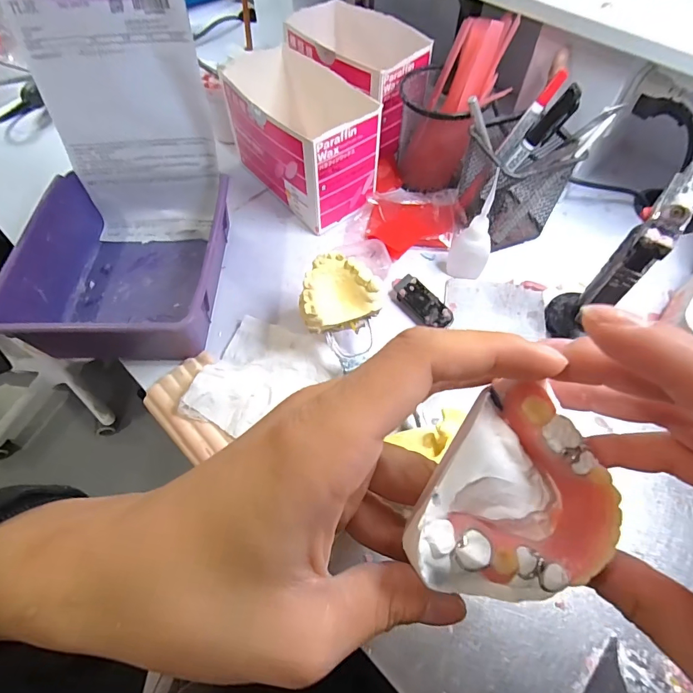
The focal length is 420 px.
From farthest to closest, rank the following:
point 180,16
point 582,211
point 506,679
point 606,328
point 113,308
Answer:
1. point 582,211
2. point 113,308
3. point 180,16
4. point 506,679
5. point 606,328

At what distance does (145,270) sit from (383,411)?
37.4cm

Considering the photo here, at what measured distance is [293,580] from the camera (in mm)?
111

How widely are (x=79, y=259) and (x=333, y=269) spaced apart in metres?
0.258

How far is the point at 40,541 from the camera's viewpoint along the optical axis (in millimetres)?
129

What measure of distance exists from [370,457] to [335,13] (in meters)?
0.577

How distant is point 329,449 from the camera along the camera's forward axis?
0.347 ft

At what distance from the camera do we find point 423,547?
0.392 ft

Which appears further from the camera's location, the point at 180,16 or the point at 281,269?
the point at 281,269

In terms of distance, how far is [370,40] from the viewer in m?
0.492

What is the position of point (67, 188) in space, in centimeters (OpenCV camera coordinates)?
(-26.5, -15.0, 39.3)

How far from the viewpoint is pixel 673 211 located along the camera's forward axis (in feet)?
0.848

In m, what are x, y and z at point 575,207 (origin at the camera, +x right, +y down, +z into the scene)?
(0.253, -0.153, 0.460)

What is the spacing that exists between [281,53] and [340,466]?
48.2cm

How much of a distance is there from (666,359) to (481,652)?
9.77 inches

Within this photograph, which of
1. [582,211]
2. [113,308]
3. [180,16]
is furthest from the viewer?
[582,211]

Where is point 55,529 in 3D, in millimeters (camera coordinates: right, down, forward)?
(-92, 58, 133)

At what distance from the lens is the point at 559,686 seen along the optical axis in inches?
9.89

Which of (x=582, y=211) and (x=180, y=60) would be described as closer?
(x=180, y=60)

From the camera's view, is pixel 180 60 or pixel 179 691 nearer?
pixel 180 60

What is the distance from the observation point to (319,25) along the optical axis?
0.495 metres

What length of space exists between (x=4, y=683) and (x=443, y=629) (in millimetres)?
223

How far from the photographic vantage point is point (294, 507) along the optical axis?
0.105m
